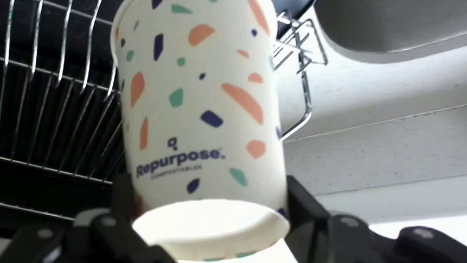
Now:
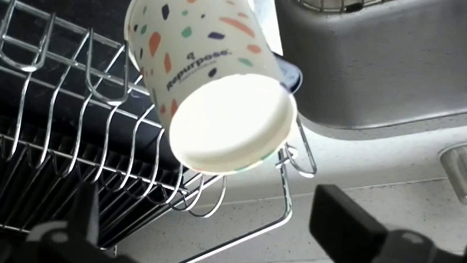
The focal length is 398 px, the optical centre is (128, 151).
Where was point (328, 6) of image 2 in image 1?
out of view
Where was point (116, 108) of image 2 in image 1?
hidden
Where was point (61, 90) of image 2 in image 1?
[98, 19]
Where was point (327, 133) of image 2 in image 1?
[359, 58]
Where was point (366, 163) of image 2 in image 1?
[405, 88]
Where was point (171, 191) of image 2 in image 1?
hidden
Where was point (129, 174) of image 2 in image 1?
hidden
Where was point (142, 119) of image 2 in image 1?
hidden
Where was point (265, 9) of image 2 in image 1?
out of view
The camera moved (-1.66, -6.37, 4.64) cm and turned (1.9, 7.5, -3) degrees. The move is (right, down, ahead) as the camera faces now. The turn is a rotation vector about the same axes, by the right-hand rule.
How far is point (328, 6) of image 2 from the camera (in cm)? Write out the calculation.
Match in image 1: out of view, so can't triangulate
Estimated depth ≈ 56.3 cm
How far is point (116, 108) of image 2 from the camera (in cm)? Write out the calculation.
Match in image 1: hidden, so can't triangulate
Estimated depth ≈ 34.3 cm
